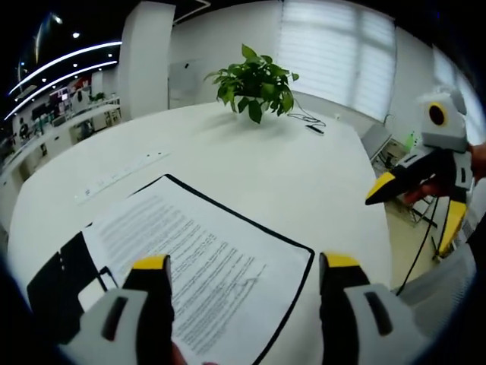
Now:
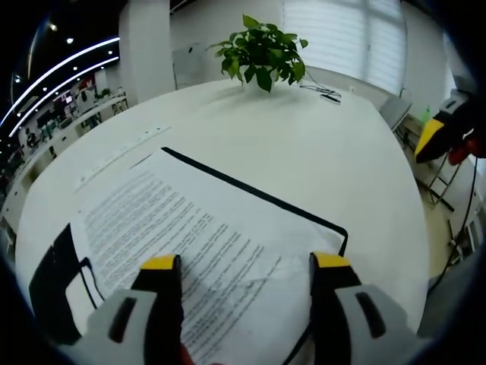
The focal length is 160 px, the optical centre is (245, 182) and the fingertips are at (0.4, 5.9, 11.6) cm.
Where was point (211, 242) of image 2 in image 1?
[216, 255]
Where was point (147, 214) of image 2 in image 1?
[162, 231]
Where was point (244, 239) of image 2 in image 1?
[240, 253]
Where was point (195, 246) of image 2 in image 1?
[204, 257]
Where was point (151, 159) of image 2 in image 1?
[157, 184]
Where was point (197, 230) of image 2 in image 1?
[205, 246]
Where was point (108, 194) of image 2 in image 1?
[123, 212]
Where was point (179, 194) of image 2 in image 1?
[187, 217]
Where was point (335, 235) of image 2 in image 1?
[306, 253]
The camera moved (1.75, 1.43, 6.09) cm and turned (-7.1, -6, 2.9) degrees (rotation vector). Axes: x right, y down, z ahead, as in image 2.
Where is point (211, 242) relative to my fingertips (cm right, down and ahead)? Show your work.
Match in image 1: (216, 255)
Lens distortion: small
With the camera's turn undone = (216, 255) rotated by (7.1, 6, -2.9) degrees = (237, 232)
Disparity in x = 237 - 211 = 26 px
Pixels from centre = 237 - 245 = -8 px
Depth = (focal length × move right - pixels from centre × move ahead) / disparity = (160 × 1.75 - (-8) × 6.09) / 26 = (280 - (-48.72)) / 26 = 328.72 / 26 = 12.6 cm
Right of the camera ≈ -2.8 cm
Down from the camera ≈ 5.1 cm
Offset = (right, down, depth) - fingertips = (-2.8, 5.1, 12.6) - (0.4, 5.9, 11.6) = (-3.2, -0.8, 1.0) cm
Between the fingers? maybe
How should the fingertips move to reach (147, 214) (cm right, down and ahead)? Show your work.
Match in image 1: (162, 231)
Lens distortion: too large to triangulate
Depth ≈ 15.0 cm
Right of the camera ≈ -10.7 cm
Down from the camera ≈ 3.4 cm
Offset = (right, down, depth) - fingertips = (-10.7, 3.4, 15.0) - (0.4, 5.9, 11.6) = (-11.1, -2.5, 3.4) cm
Between the fingers? no
